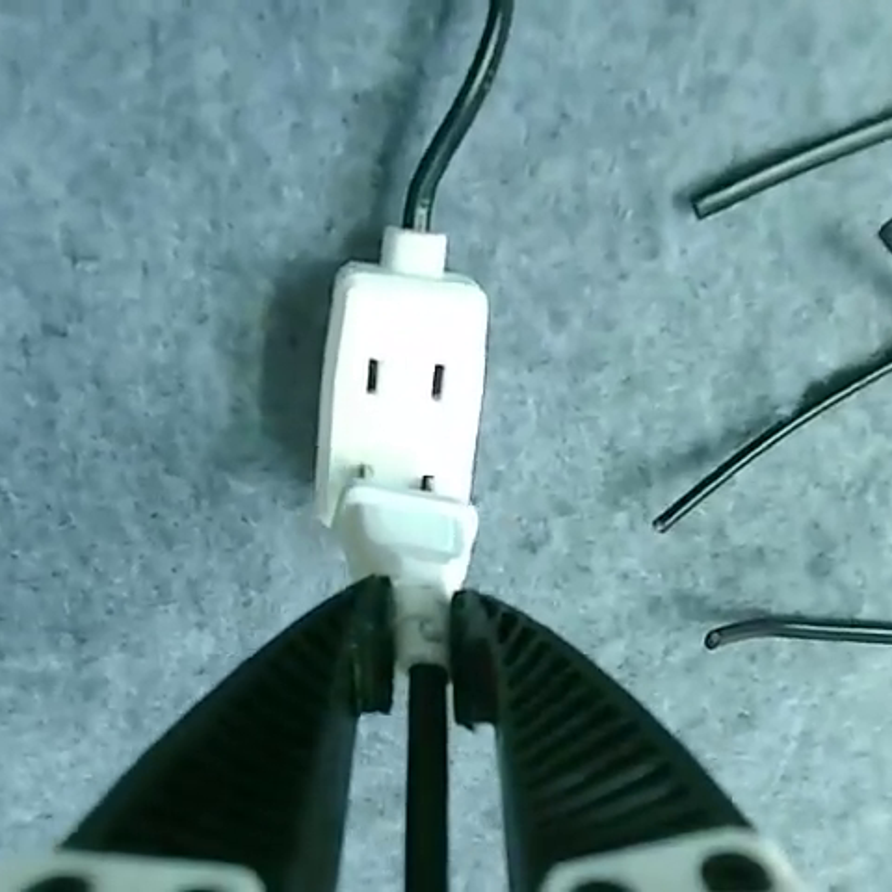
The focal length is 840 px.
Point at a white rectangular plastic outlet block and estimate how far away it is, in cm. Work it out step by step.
Position in the image: (404, 352)
Opposite edges: (323, 390), (480, 406)
Apparent size = √((480 - 323)² + (406 - 390)²) = 158 px
Real size ≈ 2.9 cm
Distance = focal length · real size / apparent size = 840 · 2.9 / 158 = 15.4 cm
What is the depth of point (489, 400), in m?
0.173
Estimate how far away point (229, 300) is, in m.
0.159
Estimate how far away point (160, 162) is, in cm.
15.0
